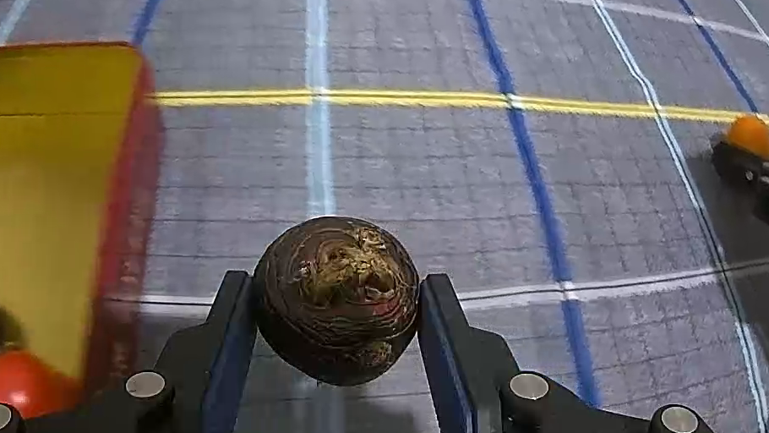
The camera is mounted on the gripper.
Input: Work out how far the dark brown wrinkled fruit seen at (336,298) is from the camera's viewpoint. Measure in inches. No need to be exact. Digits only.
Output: 4
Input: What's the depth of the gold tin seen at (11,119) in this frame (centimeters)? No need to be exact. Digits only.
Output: 24
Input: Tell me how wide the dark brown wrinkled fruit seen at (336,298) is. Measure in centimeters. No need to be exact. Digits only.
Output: 3
